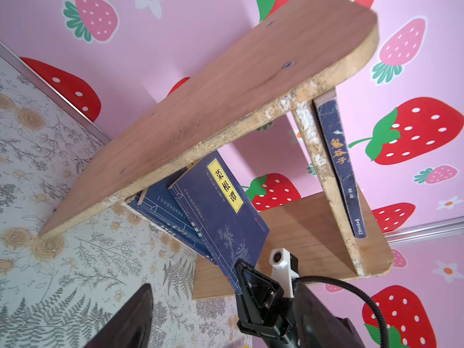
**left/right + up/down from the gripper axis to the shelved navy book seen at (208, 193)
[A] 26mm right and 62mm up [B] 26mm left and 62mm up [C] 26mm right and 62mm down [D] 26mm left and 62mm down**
D

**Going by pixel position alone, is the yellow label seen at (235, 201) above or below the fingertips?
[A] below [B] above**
B

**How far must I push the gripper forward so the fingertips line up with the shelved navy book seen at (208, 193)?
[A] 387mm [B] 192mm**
B

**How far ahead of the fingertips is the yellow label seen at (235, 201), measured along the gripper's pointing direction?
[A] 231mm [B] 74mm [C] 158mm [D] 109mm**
A

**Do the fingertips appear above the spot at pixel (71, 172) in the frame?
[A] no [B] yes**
A

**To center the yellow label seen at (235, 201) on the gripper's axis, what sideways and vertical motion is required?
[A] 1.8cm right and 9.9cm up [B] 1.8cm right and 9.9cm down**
B

